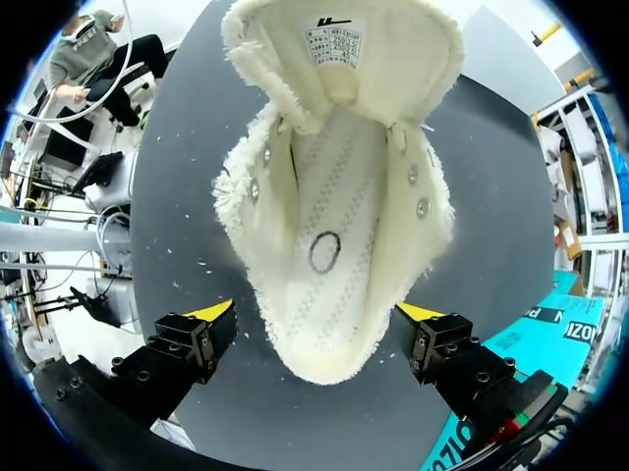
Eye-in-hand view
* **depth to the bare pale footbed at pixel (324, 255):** 16 cm
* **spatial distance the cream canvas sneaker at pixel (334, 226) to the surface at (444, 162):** 14 cm
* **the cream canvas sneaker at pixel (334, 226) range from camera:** 16 cm
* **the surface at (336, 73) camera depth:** 8 cm
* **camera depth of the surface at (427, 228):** 8 cm
